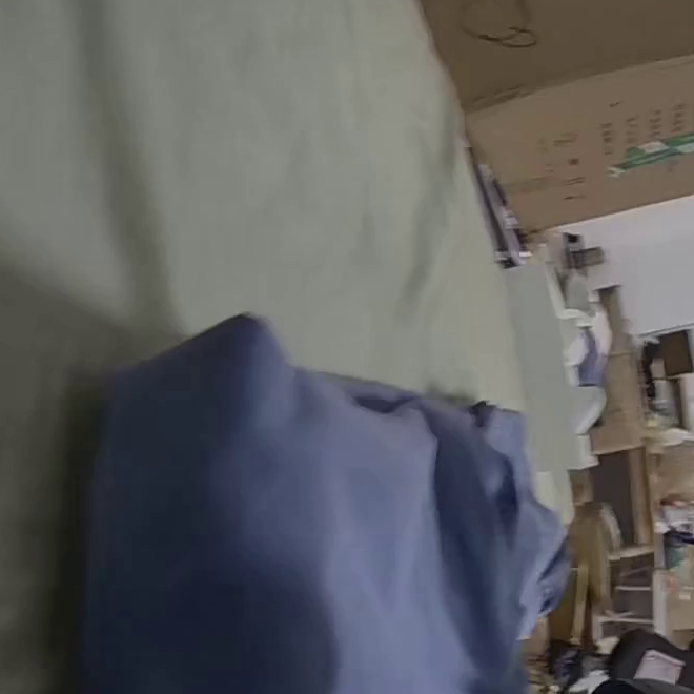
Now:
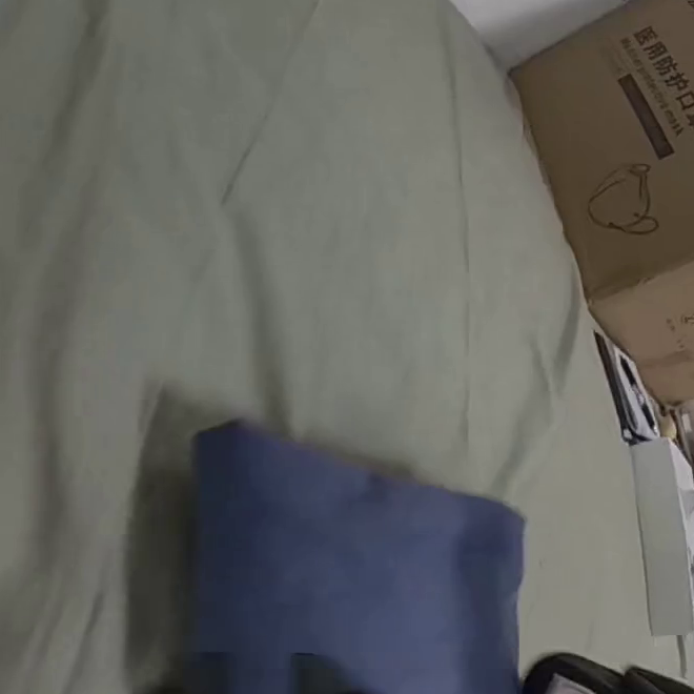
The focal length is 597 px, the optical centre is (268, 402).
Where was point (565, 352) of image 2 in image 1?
[447, 160]
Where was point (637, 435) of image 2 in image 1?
[510, 259]
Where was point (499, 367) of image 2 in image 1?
[393, 162]
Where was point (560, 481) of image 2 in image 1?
[457, 303]
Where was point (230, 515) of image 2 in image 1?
moved
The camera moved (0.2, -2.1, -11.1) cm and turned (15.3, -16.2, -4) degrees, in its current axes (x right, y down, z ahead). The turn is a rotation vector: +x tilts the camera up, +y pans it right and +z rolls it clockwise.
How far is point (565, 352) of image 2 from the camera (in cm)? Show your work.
In image 1: (447, 160)
Lens distortion: too large to triangulate
Estimated depth ≈ 62.3 cm
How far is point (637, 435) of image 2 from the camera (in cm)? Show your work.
In image 1: (510, 259)
Lens distortion: too large to triangulate
Estimated depth ≈ 77.2 cm
